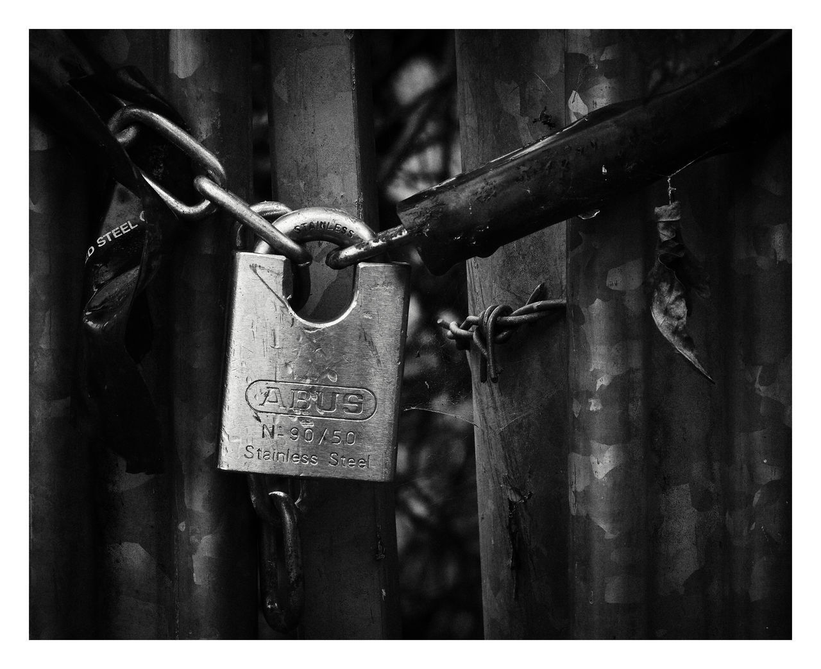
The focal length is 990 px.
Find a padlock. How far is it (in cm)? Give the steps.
Pixel: (314, 365)
Edges: (304, 476), (327, 210)
Size in pixels = sqrt((327 - 304)**2 + (476 - 210)**2) = 267 px
Actual size ~ 7.7 cm
Distance = focal length * actual size / size in pixels = 990 * 7.7 / 267 = 28.6 cm
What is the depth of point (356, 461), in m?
0.287
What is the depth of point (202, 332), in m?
0.306
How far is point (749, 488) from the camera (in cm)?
29.9
